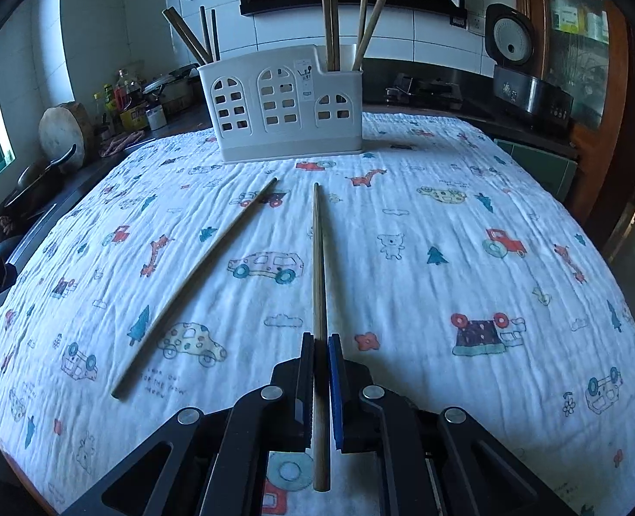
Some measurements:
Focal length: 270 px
Q1. Give the depth of the spot at pixel (272,322) relative to the camera. Give it in centimeters. A rough figure will do. Reply in plain English.
A1. The spot at pixel (272,322) has a depth from the camera of 15 cm.

Q2. Camera distance of the spot at pixel (285,219) (centimeters)? A rough figure will do. Reply in plain English.
A2. The spot at pixel (285,219) has a depth from the camera of 22 cm.

Q3. Could you estimate how far the spot at pixel (464,388) is from the camera (centimeters)? A rough figure will do. Reply in plain English.
A3. The photo places the spot at pixel (464,388) at a depth of 11 cm.

Q4. The spot at pixel (273,146) is how far from the camera (centimeters)? A rough figure will do. Reply in plain English.
A4. The range from the camera to the spot at pixel (273,146) is 31 cm.

Q5. Estimate depth: the spot at pixel (489,272). Give it in centimeters. A rough figure will do. Reply in plain English.
A5. Looking through the camera, the spot at pixel (489,272) is about 16 cm away.

Q6. Give me the direct distance from the spot at pixel (272,322) to the spot at pixel (429,437). Give it in centimeters. A rough figure will do. Reply in plain English.
A6. Measured in 3D, the distance from the spot at pixel (272,322) to the spot at pixel (429,437) is 11 cm.

